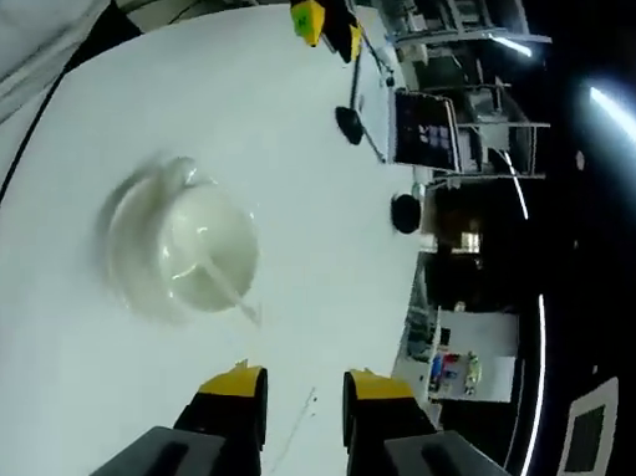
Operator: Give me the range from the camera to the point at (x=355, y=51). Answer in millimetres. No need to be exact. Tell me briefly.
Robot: Maybe 232 millimeters.
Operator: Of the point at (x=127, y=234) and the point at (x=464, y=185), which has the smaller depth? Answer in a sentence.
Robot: It's the point at (x=127, y=234).
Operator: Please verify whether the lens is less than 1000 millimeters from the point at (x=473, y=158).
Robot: no
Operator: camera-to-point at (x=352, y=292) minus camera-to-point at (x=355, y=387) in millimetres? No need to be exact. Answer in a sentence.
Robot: The gap is 493 millimeters.
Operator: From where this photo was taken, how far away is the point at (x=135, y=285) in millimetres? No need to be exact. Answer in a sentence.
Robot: The depth is 176 millimeters.
